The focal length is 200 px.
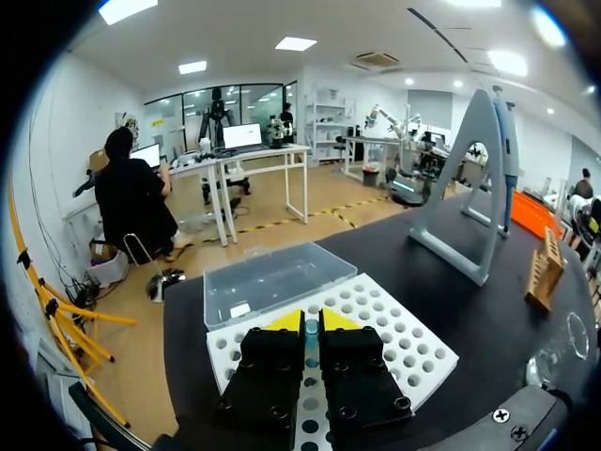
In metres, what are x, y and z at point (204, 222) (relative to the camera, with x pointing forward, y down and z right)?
(2.029, -0.145, -1.196)

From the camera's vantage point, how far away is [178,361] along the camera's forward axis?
13.3 centimetres

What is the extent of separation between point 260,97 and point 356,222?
486.1cm

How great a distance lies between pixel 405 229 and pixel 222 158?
1380mm

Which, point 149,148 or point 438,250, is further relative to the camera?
point 149,148

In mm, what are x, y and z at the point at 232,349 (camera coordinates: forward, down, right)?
(97, 67, -46)

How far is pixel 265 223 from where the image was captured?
2.027m

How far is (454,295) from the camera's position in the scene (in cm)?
20.7

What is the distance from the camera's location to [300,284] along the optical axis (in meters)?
0.216

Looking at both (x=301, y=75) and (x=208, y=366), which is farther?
(x=301, y=75)

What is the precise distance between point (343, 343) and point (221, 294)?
16.7 centimetres

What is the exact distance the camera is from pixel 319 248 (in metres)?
0.221

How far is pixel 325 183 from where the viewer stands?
312.9cm

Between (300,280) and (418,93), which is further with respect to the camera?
(418,93)

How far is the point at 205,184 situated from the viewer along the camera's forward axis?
2507 mm

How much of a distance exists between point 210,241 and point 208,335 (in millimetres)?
1838

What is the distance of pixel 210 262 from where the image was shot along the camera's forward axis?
1462mm

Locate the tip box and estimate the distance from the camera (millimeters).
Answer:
[406, 349], 97 millimeters
